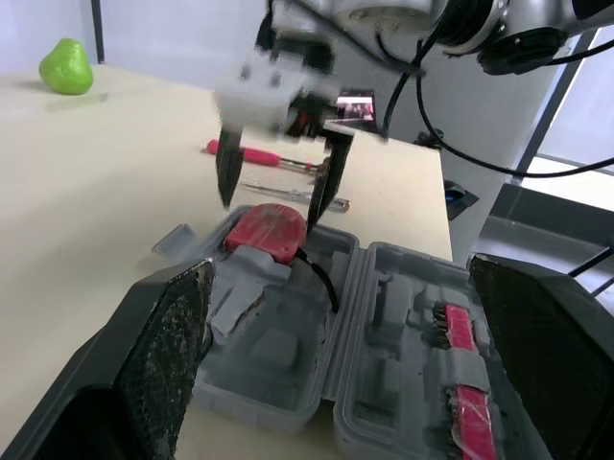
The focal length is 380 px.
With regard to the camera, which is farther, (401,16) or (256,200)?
(256,200)

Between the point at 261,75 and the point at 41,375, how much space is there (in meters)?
0.200

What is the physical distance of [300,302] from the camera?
10.24 inches

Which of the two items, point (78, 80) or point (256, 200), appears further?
point (78, 80)

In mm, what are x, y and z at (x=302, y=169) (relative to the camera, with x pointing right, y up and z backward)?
(-10, 83, -502)

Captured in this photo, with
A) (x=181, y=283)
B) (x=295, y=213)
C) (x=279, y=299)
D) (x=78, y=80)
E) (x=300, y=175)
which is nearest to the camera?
(x=181, y=283)

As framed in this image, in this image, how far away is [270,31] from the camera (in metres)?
0.255

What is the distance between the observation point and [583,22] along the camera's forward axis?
288 mm

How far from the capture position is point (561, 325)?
0.218 feet

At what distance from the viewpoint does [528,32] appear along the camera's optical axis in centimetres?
28.9

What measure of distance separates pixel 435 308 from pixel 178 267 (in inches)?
9.19

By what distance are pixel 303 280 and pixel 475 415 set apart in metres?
0.138

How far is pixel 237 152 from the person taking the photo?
30.3 cm

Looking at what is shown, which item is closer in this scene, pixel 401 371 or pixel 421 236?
pixel 401 371

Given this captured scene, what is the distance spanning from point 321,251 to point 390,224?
0.116 meters

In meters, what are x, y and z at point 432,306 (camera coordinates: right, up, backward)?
(0.091, -0.055, -0.281)

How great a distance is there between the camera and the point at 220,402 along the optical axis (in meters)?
0.191

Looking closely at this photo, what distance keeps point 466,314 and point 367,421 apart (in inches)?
4.75

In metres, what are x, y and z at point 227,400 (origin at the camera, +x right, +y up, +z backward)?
(-0.042, -0.085, -0.190)

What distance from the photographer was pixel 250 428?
0.619 feet

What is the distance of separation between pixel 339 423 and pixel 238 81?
0.606 feet

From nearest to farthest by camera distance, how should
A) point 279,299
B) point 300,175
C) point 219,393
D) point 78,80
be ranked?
point 219,393, point 279,299, point 300,175, point 78,80

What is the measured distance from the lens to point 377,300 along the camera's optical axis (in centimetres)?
27.7
